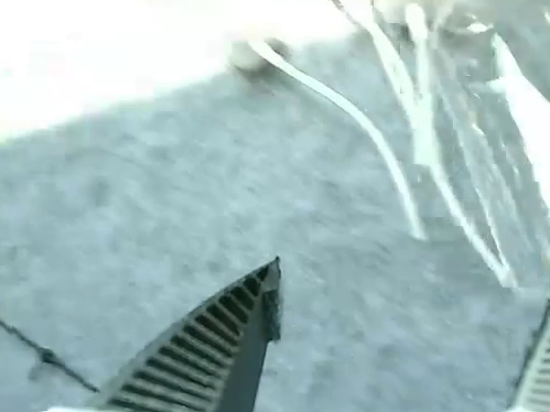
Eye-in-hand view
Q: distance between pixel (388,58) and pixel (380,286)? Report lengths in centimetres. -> It's about 8.2 centimetres.
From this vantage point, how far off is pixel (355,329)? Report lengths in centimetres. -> I'd say 16.4 centimetres.
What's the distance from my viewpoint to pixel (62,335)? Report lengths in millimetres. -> Maybe 203 millimetres.
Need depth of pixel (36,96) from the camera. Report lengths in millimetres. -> About 232 millimetres from the camera.
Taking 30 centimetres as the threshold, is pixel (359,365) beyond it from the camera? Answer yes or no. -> No
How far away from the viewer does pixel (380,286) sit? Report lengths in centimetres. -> Around 16.4 centimetres.
